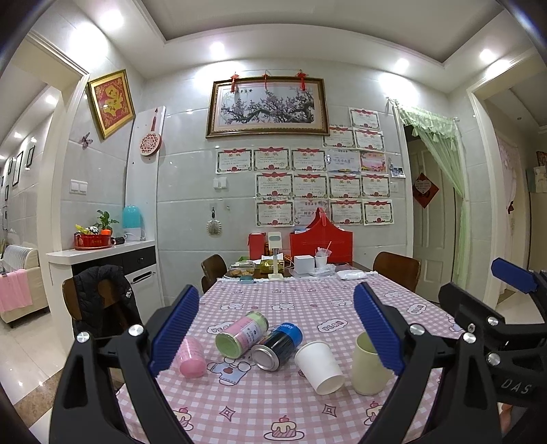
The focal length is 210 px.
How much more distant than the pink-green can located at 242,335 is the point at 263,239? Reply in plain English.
My estimate is 1.01 m.
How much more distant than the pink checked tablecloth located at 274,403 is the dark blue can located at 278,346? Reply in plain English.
My estimate is 0.10 m.
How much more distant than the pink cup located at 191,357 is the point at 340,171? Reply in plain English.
My estimate is 1.23 m.
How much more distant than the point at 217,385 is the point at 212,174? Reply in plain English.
My estimate is 1.25 m.
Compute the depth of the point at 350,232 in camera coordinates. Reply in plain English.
I'd say 1.36 m.
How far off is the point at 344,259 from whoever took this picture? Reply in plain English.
1.36 m from the camera.
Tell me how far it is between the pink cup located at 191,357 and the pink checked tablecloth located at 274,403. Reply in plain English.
It comes to 0.17 m.
